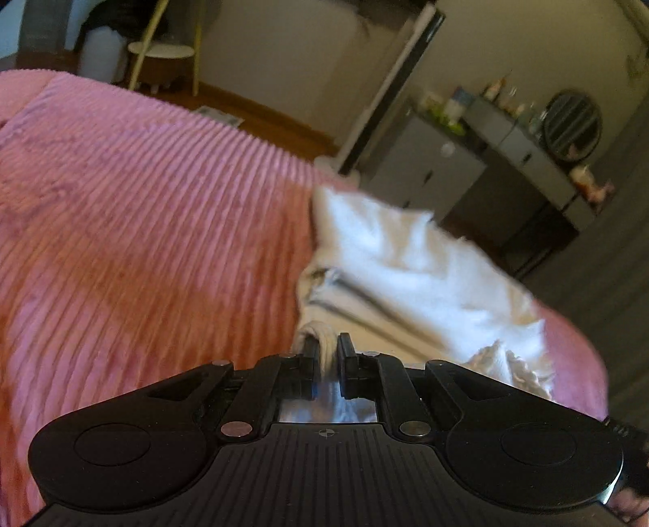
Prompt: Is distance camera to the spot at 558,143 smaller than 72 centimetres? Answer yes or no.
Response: No.

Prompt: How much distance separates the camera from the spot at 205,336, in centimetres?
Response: Approximately 19.1 centimetres.

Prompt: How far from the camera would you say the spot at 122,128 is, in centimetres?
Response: Approximately 26.3 centimetres.

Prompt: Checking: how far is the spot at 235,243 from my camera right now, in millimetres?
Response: Approximately 256 millimetres.

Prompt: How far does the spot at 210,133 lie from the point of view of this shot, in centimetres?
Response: Approximately 34.7 centimetres.

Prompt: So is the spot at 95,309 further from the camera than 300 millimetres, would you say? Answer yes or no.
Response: No.

